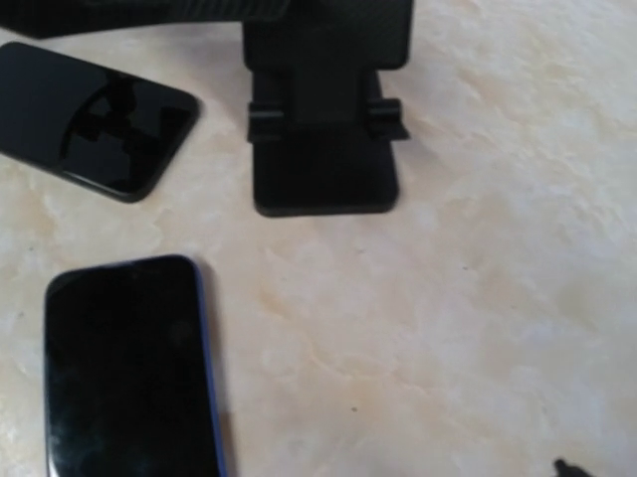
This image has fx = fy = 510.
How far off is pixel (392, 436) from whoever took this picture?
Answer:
196 mm
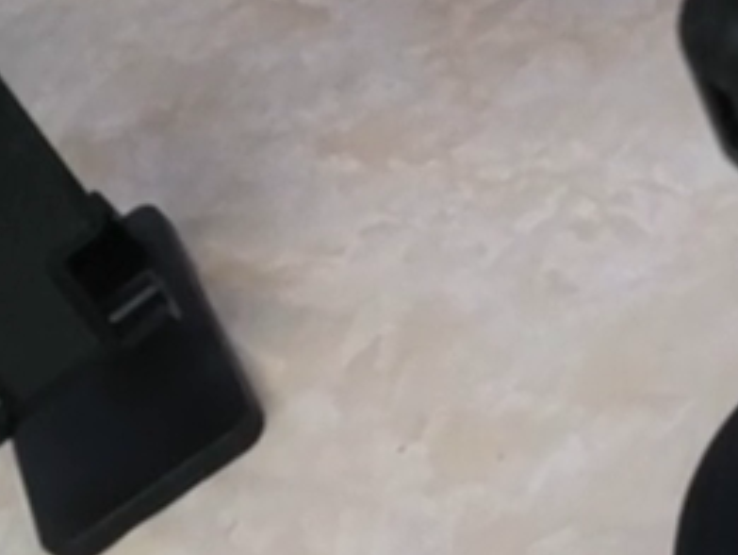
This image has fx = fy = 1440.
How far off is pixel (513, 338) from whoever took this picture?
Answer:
364 mm
